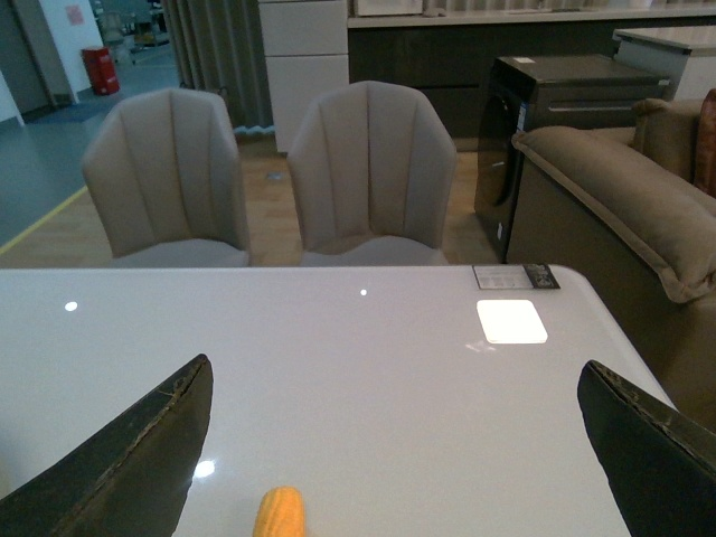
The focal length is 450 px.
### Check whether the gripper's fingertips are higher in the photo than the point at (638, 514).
Yes

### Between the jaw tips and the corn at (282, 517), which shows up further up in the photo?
The jaw tips

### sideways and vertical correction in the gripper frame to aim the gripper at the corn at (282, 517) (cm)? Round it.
Left: 7 centimetres, down: 30 centimetres

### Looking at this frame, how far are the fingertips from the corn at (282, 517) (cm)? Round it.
Roughly 34 centimetres

